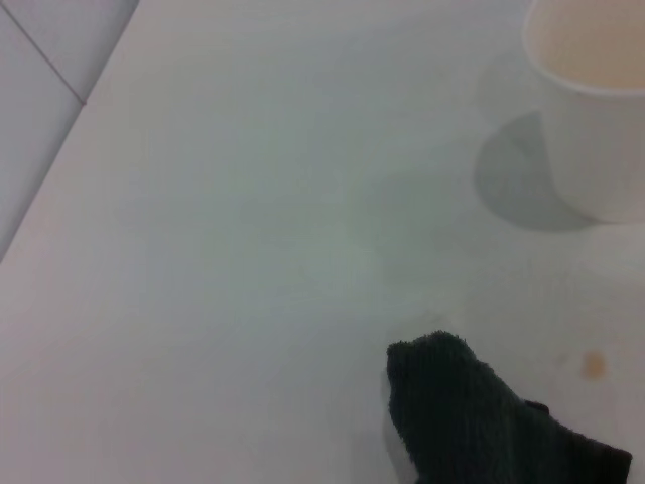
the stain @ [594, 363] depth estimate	8.9 inches
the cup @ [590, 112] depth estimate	7.9 inches
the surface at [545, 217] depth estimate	10.5 inches
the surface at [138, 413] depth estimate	10.7 inches
